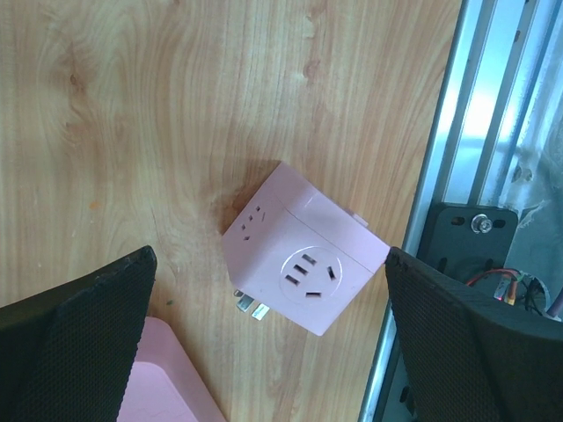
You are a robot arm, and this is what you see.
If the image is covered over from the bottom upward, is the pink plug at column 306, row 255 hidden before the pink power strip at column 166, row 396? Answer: no
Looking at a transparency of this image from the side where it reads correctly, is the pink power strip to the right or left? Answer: left
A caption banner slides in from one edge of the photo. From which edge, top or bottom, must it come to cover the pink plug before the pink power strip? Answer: top
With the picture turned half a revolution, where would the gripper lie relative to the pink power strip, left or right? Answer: left
